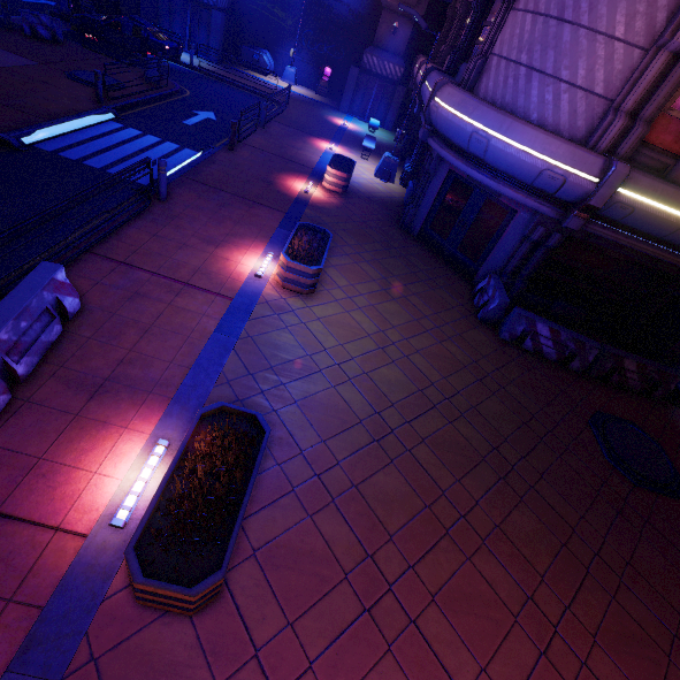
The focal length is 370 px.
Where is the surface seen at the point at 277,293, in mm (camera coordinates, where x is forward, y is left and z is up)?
(8766, 1484, 1111)

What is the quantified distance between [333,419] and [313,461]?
3.06 feet

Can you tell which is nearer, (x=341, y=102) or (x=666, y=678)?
(x=666, y=678)

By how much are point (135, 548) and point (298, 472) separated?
7.92ft

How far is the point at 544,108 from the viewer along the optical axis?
30.1 ft

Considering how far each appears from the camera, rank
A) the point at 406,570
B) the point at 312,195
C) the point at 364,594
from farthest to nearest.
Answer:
1. the point at 312,195
2. the point at 406,570
3. the point at 364,594

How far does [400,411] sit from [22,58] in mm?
20321

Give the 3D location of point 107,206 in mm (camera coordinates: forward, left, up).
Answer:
(9511, 6052, 3488)

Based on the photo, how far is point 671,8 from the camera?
7.46 metres

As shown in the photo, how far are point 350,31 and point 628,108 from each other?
81.7ft

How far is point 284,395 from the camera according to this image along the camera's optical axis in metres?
6.72

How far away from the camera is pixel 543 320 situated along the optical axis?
10.1 meters

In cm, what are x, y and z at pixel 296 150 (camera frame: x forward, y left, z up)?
(1680, 202, 880)

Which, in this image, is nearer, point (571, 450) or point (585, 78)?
point (571, 450)

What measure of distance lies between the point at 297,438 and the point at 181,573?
2.62 m

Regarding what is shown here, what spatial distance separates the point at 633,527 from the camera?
23.1 ft

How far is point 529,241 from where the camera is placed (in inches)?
423

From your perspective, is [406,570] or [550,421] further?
[550,421]

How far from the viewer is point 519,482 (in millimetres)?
6954

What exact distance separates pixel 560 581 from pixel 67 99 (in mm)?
19549

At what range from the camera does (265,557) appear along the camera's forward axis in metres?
4.81

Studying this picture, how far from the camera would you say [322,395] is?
22.9 ft

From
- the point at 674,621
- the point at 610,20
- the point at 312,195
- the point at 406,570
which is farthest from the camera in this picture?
the point at 312,195
